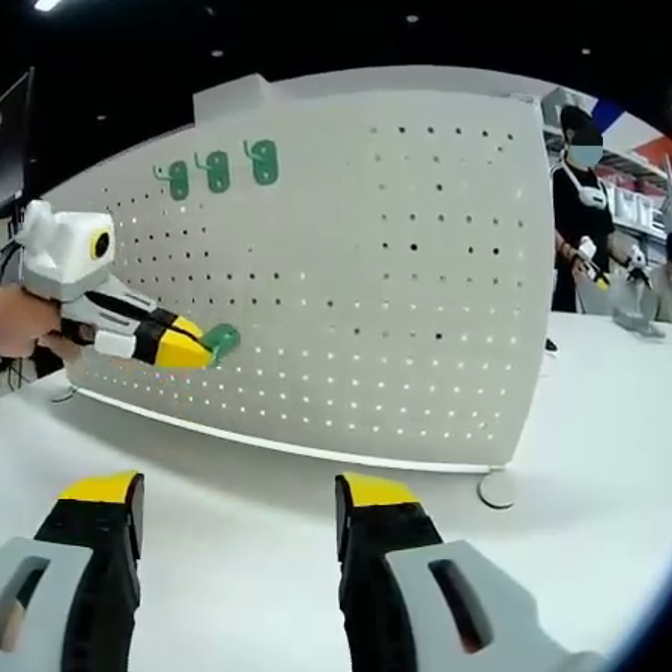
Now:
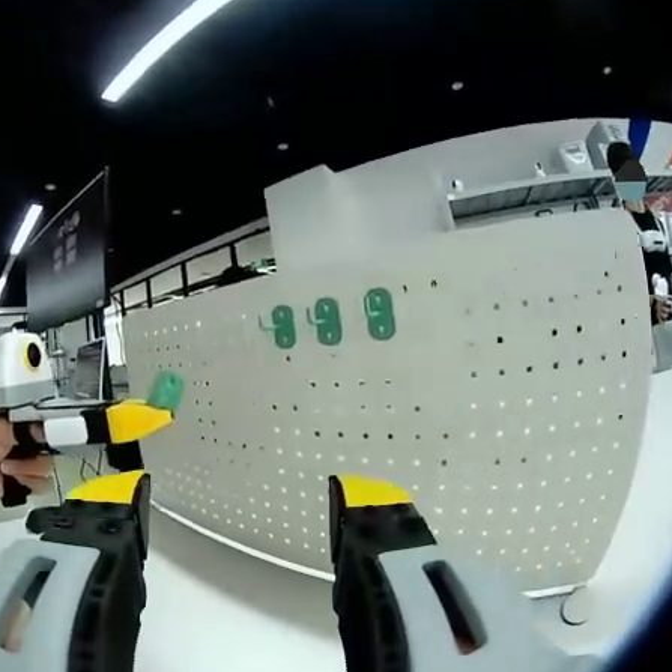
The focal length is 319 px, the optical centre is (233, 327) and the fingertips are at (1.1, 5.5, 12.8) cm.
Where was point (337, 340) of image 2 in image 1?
[225, 187]
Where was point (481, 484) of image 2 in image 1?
[395, 357]
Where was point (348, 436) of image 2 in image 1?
[261, 303]
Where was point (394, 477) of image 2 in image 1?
[310, 345]
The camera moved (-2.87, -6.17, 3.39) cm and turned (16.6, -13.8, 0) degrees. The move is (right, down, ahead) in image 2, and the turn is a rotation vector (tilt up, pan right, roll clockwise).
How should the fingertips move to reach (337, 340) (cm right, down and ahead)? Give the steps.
Same point in image 1: (225, 187)
Lens distortion: too large to triangulate
Depth ≈ 28.5 cm
Right of the camera ≈ 9.7 cm
Down from the camera ≈ 1.2 cm
Offset = (right, down, depth) - fingertips = (9.7, 1.2, 28.5) - (1.1, 5.5, 12.8) = (8.6, -4.3, 15.7) cm
Between the fingers? no
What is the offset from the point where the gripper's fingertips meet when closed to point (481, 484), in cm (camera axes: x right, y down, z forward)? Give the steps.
Same point in image 1: (395, 357)
Lens distortion: too large to triangulate
Depth ≈ 18.7 cm
Right of the camera ≈ 21.5 cm
Down from the camera ≈ 13.7 cm
Offset = (right, down, depth) - fingertips = (21.5, 13.7, 18.7) - (1.1, 5.5, 12.8) = (20.4, 8.2, 5.9) cm
Between the fingers? no
